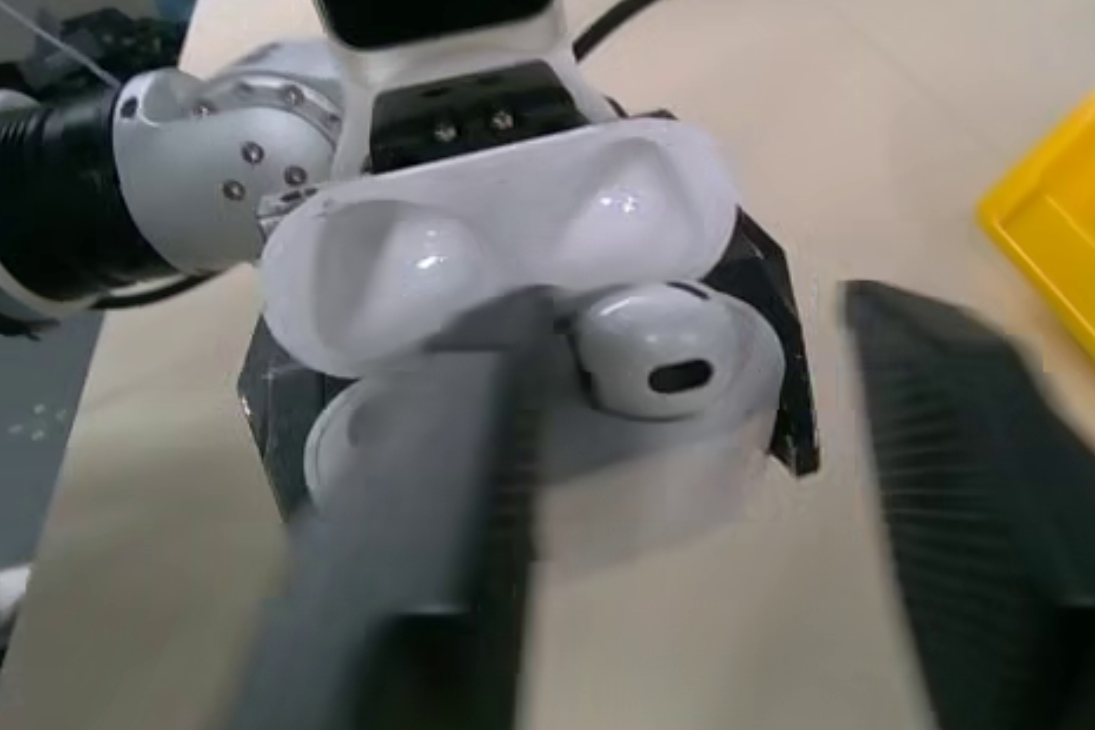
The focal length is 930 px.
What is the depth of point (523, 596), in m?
0.07
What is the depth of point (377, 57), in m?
0.17
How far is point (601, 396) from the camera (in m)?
0.11
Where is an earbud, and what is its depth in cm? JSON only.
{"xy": [658, 347], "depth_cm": 11.2}
